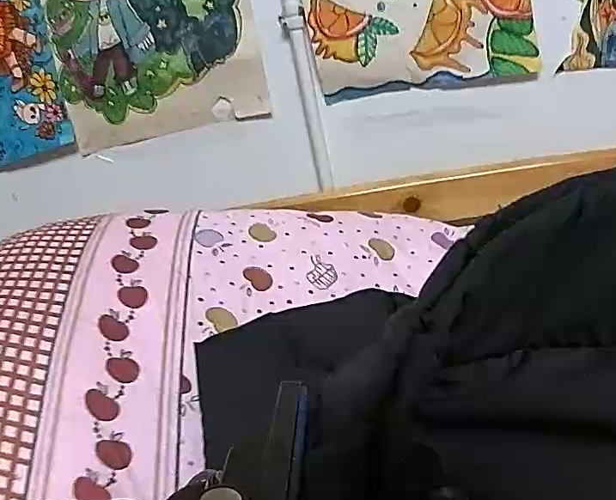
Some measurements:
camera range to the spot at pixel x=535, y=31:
54 cm
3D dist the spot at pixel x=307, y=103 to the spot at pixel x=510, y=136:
25 cm
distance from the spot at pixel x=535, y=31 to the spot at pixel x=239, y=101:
36 cm
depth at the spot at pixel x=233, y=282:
35 cm
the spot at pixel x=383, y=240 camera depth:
40 cm
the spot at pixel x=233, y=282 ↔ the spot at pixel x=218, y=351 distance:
7 cm
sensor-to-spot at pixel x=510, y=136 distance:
60 cm
